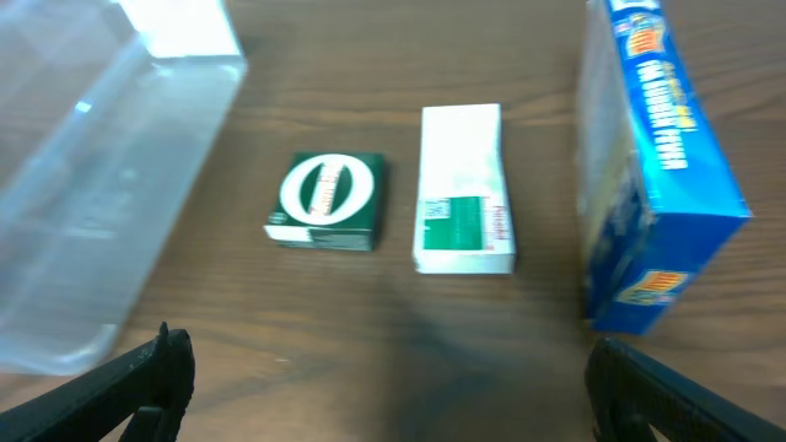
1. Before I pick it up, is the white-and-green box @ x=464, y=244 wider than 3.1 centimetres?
yes
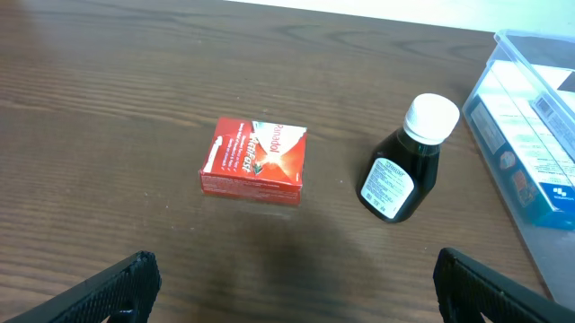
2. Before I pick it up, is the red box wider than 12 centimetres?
no
